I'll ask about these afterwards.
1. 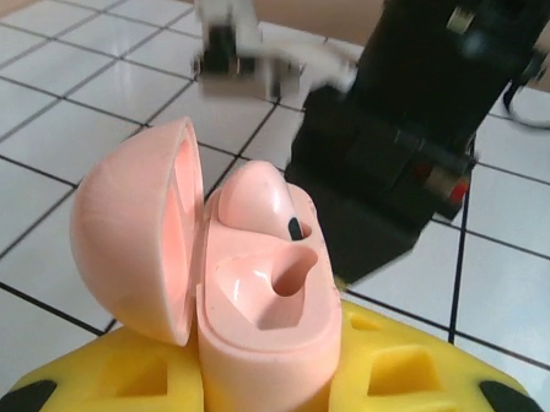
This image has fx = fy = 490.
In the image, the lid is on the left.
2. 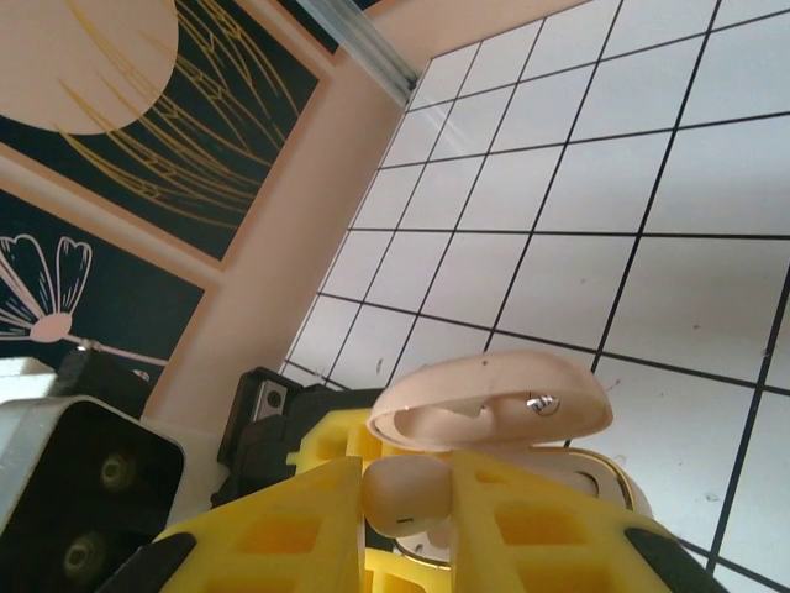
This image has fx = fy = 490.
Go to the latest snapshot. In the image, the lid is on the right.
